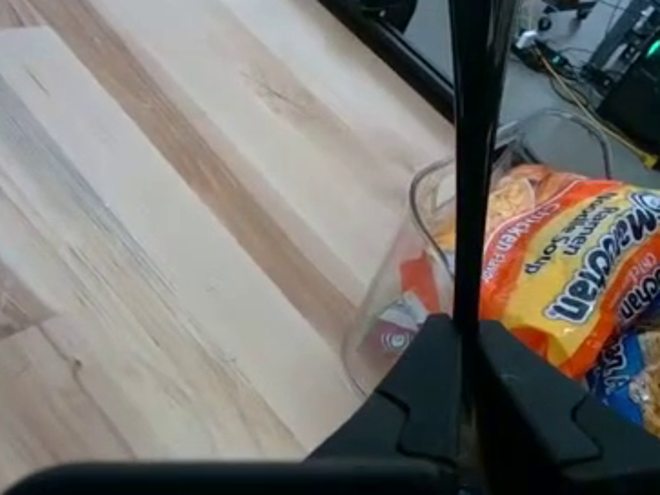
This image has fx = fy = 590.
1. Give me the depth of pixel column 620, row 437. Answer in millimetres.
60mm
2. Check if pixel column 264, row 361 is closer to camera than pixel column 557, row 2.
yes
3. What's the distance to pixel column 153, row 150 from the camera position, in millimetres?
341mm
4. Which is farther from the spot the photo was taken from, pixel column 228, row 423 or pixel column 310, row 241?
pixel column 310, row 241
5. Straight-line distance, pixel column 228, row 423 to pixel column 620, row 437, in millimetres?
214mm
